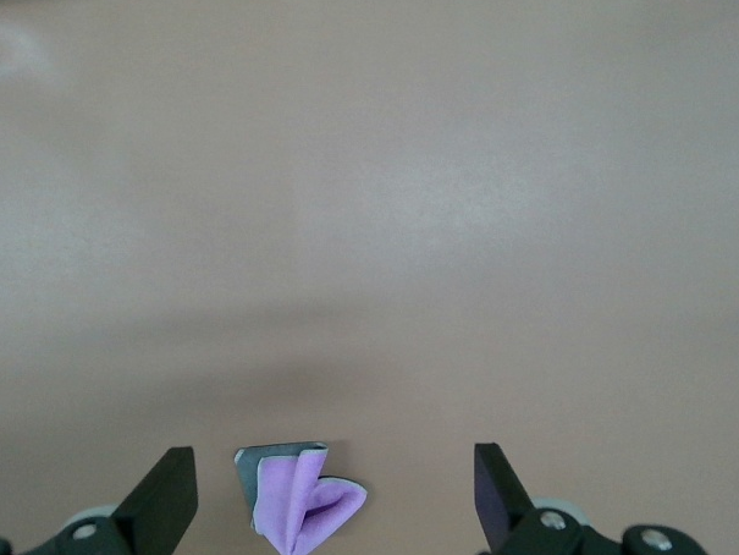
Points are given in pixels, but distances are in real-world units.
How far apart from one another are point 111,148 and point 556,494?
699 millimetres

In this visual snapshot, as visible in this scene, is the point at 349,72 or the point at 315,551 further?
the point at 315,551

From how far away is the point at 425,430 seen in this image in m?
0.591

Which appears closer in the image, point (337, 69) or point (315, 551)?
point (337, 69)

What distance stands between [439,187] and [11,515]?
67.8cm

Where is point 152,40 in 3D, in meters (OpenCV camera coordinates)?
(-0.260, -0.283, 0.562)

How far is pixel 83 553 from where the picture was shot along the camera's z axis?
0.317 feet

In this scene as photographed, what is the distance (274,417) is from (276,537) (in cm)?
14.0

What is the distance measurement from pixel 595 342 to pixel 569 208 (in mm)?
169

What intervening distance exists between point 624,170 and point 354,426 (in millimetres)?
454

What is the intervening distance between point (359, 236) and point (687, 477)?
0.512 m

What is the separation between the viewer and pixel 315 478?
1.855ft

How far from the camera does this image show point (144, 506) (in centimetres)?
11.5

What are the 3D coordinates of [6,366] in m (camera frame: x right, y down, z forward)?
(-0.454, 0.111, 0.586)

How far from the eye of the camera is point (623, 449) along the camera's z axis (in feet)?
1.934

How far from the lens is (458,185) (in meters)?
0.569

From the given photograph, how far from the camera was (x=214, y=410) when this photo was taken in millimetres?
591

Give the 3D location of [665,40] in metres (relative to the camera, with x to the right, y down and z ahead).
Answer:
(0.352, -0.281, 0.558)

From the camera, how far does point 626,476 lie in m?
0.592

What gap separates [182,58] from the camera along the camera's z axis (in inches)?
22.15
